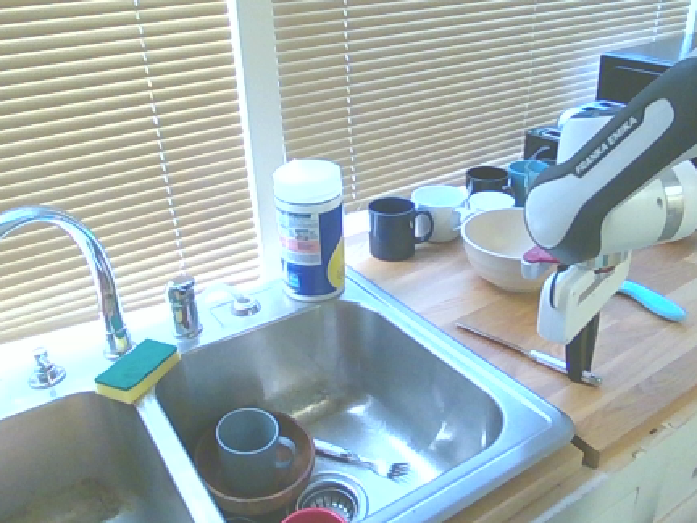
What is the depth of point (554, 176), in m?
0.614
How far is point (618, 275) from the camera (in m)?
0.824
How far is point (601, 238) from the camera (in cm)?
60.2
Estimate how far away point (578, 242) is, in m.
0.601
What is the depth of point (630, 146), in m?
0.528
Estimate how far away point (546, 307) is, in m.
0.725
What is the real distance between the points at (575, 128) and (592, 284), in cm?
19.7
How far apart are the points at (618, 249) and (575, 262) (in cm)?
4.6
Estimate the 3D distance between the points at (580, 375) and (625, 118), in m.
0.417
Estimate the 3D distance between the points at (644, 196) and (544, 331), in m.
0.203
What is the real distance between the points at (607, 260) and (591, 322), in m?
0.110
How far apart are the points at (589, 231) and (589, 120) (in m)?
0.160
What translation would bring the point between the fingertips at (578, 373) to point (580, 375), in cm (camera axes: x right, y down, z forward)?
-0.3, -0.1, -1.4
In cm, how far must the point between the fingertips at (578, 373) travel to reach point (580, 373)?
1.6
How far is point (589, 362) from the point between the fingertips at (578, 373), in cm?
2.3
